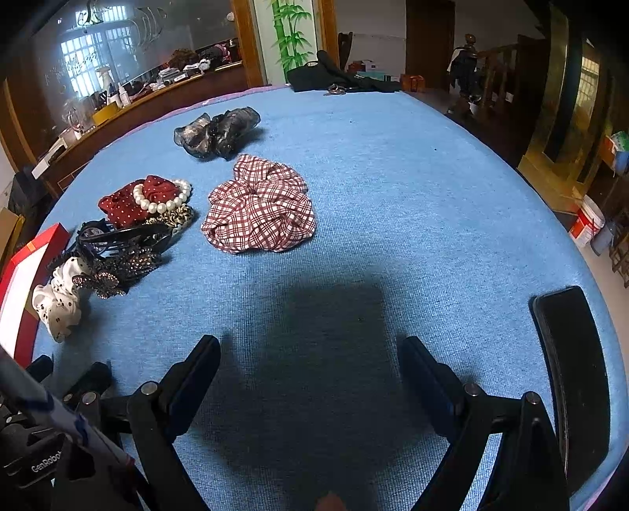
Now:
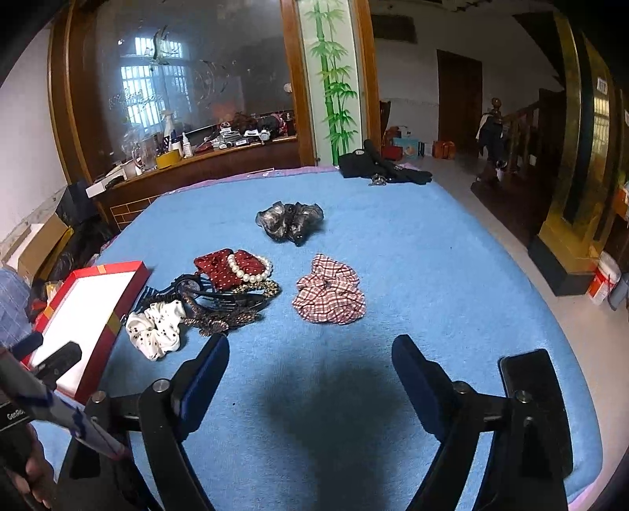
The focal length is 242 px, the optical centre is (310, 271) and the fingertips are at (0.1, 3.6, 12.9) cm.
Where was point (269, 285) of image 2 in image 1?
[180, 211]
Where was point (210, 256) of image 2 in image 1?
[116, 193]
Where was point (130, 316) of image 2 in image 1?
[35, 291]
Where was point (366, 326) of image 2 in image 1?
[320, 251]
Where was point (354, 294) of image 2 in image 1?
[293, 200]
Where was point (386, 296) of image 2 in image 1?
[349, 205]
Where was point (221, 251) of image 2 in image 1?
[131, 184]
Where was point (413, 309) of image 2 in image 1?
[394, 224]
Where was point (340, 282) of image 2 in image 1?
[271, 184]
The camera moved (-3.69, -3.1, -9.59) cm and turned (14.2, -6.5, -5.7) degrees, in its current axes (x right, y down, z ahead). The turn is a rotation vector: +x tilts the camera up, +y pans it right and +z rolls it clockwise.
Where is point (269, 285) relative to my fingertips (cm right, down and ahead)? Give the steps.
In image 1: (180, 211)
Lens distortion: too large to triangulate
Depth by eye ≈ 30.3 cm
Right of the camera = (x - centre x) * depth / focal length = (269 - 310) * 30.3 / 242 = -5.1 cm
Down from the camera = (y - centre y) * depth / focal length = (285 - 271) * 30.3 / 242 = 1.8 cm
From the fingertips = (right, down, depth) - fingertips = (-5.1, 1.8, 30.3) - (0.1, 3.6, 12.9) = (-5.2, -1.8, 17.4) cm
If I closed now, would that point be between the fingertips? no
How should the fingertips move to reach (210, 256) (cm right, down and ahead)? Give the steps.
In image 1: (116, 193)
Lens distortion: too large to triangulate
Depth by eye ≈ 32.7 cm
Right of the camera ≈ -14.5 cm
Down from the camera ≈ -2.2 cm
From the fingertips = (right, down, depth) - fingertips = (-14.5, -2.2, 32.7) - (0.1, 3.6, 12.9) = (-14.6, -5.8, 19.8) cm
If I closed now, would that point be between the fingertips? no
